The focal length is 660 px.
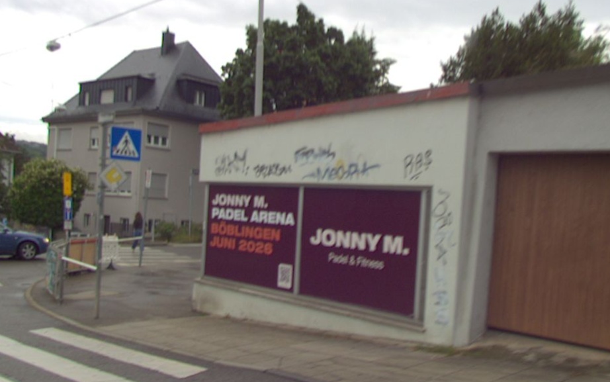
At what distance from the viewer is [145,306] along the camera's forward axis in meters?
12.6

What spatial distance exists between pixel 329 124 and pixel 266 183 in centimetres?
186

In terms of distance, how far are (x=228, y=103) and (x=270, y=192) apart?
30517 millimetres

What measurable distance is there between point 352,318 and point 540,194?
3.22m

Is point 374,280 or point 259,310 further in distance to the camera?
point 259,310

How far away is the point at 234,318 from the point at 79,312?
2.95 metres

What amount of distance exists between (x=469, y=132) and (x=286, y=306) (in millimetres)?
4239

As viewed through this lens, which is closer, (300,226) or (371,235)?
(371,235)

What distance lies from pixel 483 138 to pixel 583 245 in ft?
5.90

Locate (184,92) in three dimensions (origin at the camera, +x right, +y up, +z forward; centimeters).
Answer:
(-785, 624, 4354)

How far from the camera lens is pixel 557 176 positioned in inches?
317

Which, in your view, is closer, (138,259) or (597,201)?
(597,201)

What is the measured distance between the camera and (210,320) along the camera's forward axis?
10.8m

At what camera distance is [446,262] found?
8.61 meters

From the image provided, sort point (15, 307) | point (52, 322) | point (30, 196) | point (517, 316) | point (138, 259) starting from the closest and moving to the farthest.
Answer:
point (517, 316), point (52, 322), point (15, 307), point (138, 259), point (30, 196)

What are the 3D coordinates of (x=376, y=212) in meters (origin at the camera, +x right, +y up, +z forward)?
(1.04, -0.31, 9.71)

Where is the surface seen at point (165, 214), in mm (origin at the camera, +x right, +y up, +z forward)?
(-8871, -1491, 41674)

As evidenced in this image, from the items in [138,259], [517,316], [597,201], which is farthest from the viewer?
[138,259]

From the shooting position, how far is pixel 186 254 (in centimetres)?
2639

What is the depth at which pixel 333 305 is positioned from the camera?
397 inches

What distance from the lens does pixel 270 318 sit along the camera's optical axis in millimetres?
10881

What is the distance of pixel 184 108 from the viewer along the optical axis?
42846mm

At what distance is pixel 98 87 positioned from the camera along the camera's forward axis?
46.3 meters
